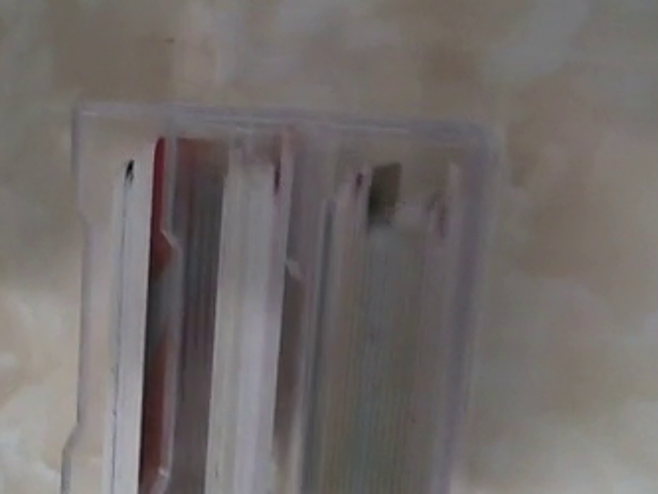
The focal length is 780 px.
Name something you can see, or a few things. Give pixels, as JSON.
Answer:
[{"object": "clear stand", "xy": [283, 370]}]

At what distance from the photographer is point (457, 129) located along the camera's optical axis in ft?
0.56

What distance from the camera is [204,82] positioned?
0.677ft

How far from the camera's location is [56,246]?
241 millimetres

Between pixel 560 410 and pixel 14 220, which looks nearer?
pixel 560 410

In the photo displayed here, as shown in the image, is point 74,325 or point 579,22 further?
point 74,325

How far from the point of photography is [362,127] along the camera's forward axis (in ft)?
0.60

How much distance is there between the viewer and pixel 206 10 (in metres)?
0.20

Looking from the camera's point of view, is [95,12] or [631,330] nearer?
[631,330]

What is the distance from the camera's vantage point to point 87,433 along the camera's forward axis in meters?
0.24

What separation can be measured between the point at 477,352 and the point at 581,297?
0.03m

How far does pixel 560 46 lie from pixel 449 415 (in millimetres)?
84

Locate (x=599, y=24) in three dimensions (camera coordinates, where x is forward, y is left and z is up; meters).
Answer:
(0.154, -0.054, 0.044)

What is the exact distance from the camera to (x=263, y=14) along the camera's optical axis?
195 millimetres

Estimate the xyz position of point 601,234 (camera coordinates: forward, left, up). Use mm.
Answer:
(157, -55, 3)

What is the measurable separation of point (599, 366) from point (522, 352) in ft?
0.05

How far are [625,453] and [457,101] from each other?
0.270 feet

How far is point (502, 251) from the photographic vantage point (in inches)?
6.61
